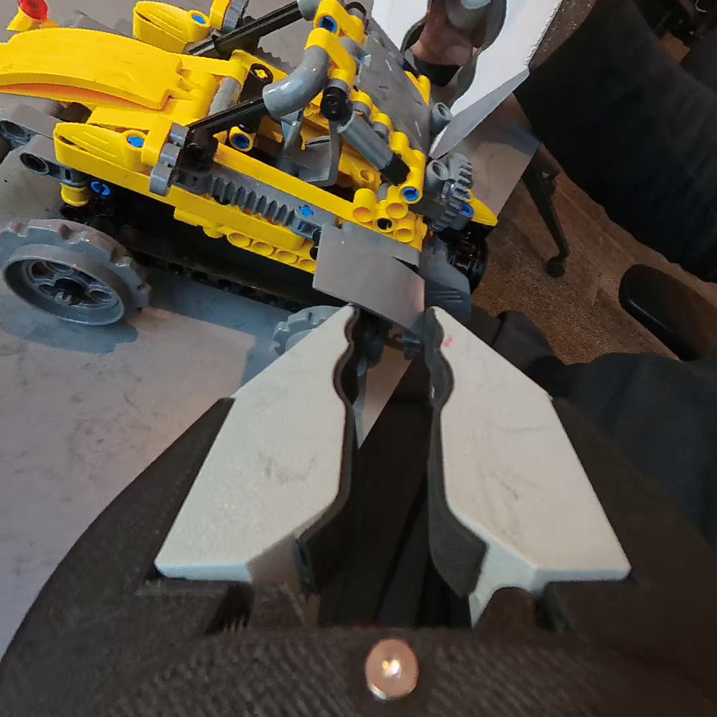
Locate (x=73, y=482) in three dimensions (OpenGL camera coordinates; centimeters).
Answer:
(-8.1, -3.6, -13.9)

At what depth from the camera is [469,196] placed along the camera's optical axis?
15.6 cm

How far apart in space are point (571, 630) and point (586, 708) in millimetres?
11

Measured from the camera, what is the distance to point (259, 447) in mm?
85

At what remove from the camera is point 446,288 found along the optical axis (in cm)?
16.5

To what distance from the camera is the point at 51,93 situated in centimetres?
13.9

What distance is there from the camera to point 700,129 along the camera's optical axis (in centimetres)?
29.9

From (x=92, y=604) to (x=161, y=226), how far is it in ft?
0.423

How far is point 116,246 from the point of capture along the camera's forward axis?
137mm

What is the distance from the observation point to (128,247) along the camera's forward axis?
0.156 metres

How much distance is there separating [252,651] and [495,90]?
21.5 centimetres

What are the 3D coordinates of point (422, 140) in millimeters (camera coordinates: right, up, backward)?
(22, 71, -145)

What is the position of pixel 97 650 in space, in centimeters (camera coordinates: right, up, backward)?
(-3.1, -3.5, -5.8)

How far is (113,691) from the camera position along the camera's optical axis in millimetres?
51

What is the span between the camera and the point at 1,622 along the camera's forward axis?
0.122 m
